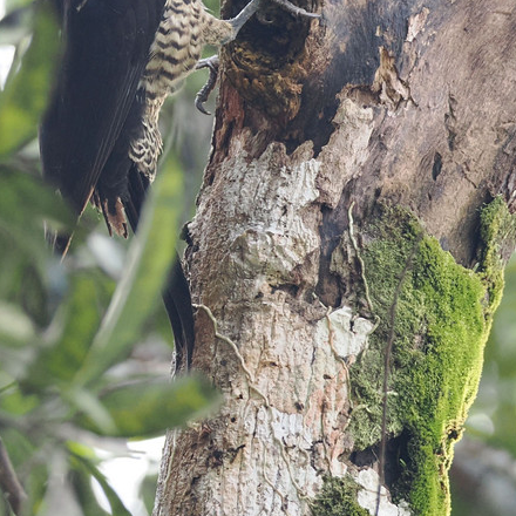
Prompt: How long is the green leaf at 141,272 please? Use centimeters. No need to be exact.
Response: 12 cm

Prompt: What's the camera's distance to the green leaf at 141,272? Use centimeters. No need to be exact.
Response: 85 cm

